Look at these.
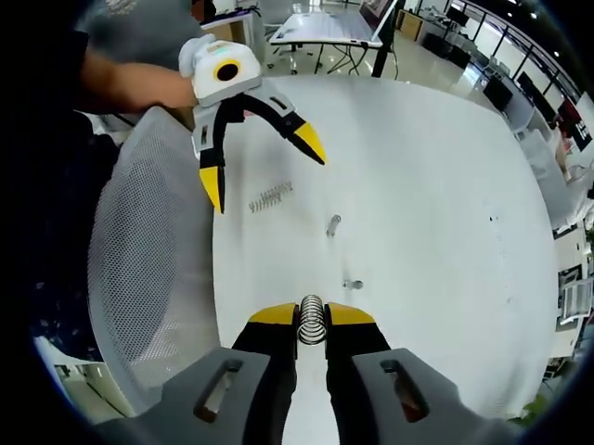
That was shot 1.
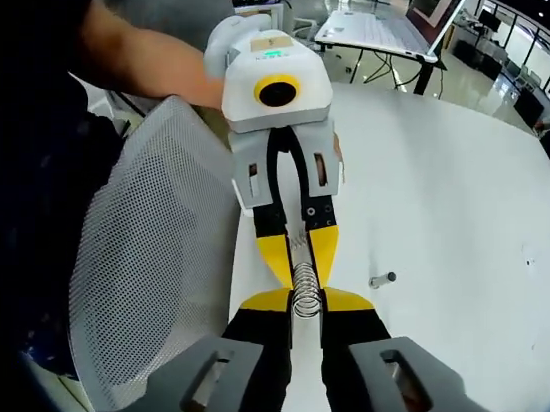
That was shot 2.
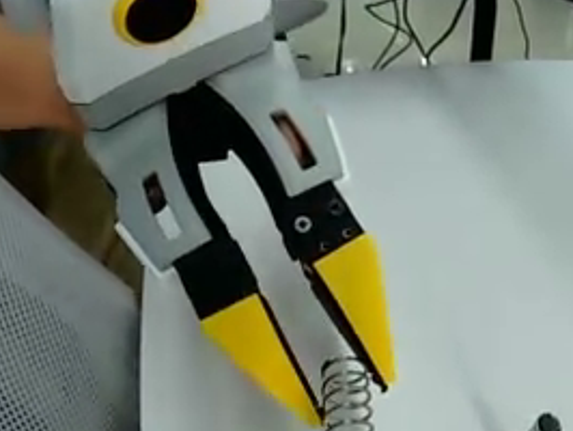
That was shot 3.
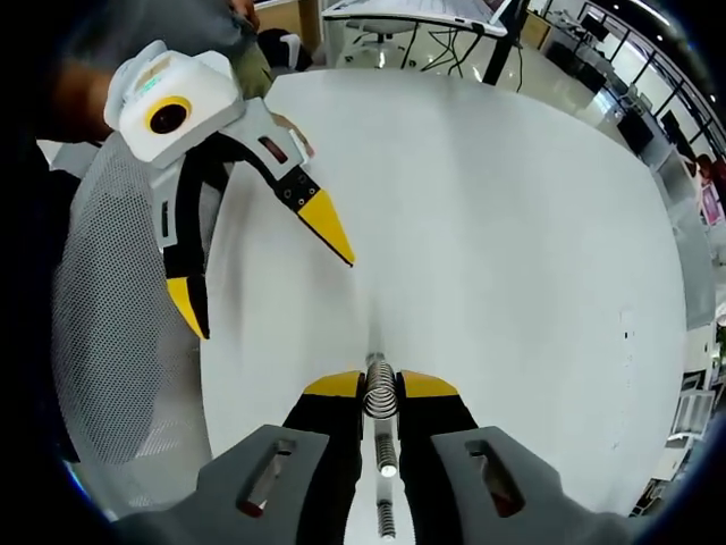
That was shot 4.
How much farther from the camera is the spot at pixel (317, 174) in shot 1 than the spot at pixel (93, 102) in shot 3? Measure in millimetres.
191
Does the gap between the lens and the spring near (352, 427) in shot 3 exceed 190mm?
nope
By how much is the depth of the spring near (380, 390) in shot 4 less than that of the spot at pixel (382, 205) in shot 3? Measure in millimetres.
247
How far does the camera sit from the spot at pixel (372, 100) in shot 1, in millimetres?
419
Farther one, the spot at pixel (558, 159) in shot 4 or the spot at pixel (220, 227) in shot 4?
spot at pixel (558, 159) in shot 4
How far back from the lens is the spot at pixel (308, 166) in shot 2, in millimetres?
152
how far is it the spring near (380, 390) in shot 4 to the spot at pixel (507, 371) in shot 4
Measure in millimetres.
171
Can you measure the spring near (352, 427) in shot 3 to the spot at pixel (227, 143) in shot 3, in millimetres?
123
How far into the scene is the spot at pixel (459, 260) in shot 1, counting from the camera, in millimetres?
279
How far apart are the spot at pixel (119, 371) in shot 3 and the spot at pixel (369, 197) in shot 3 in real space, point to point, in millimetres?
222
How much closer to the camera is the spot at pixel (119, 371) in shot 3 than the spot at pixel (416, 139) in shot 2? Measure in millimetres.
81
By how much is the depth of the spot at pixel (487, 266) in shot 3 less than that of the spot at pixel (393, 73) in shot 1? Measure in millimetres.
1489
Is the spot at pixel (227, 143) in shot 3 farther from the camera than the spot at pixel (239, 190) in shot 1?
nope
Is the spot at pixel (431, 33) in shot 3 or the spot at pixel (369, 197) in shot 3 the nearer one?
spot at pixel (369, 197) in shot 3
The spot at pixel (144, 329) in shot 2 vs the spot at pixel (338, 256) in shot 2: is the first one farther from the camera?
nope
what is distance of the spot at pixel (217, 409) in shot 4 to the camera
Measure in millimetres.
174
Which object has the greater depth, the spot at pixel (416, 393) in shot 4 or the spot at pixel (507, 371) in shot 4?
spot at pixel (507, 371) in shot 4
